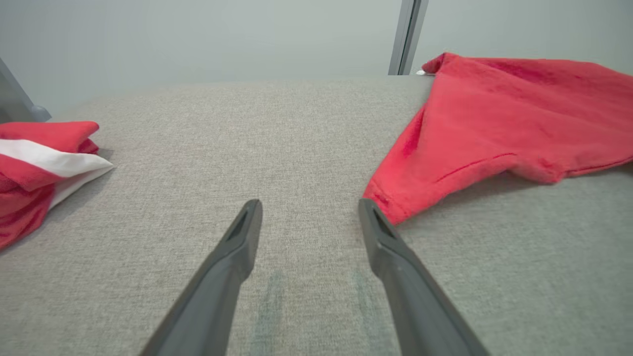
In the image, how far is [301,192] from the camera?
0.585 ft

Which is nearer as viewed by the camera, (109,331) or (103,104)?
(109,331)

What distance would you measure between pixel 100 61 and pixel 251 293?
2.454 ft

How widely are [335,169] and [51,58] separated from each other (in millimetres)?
800

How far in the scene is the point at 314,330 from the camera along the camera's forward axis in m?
0.12

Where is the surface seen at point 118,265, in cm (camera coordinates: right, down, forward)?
(-11.8, 4.5, 14.0)

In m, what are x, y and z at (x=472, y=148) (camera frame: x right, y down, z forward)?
(0.130, -0.034, 0.201)

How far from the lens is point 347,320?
0.12m

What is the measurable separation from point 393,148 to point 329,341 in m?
0.16

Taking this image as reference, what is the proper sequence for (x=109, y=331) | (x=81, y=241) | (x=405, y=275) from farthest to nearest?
(x=81, y=241), (x=109, y=331), (x=405, y=275)

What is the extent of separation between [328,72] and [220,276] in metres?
0.66

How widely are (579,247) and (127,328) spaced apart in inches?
10.65

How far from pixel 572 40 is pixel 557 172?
77.4 cm

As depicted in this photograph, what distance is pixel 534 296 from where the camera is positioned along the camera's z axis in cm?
13.0

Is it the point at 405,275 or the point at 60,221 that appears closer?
the point at 405,275

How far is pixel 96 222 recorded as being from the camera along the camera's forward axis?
6.39 inches

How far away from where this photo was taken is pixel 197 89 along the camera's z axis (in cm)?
33.9

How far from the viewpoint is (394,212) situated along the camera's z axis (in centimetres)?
15.7

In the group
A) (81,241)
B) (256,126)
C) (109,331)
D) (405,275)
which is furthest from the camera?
(256,126)

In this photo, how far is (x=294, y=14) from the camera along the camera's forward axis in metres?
0.54

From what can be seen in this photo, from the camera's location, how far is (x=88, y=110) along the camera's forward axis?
0.31m

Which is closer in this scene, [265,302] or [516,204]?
[265,302]

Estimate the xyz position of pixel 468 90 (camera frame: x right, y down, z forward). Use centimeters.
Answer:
(17.1, -11.2, 27.1)
